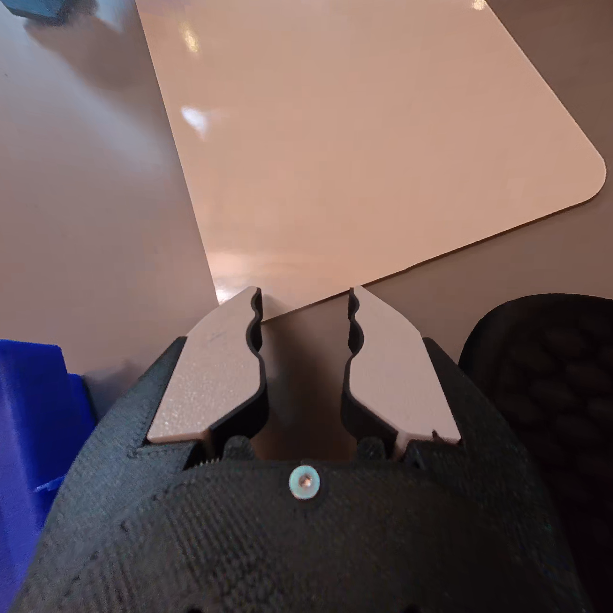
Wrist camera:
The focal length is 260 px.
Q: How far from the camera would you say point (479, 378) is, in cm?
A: 11.9 centimeters
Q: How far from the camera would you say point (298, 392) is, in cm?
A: 14.0 centimeters
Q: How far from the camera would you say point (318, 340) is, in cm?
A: 14.5 centimeters
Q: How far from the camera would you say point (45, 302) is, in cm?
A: 16.9 centimeters
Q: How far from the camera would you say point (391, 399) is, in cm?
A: 7.1 centimeters
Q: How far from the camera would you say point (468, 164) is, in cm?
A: 15.4 centimeters
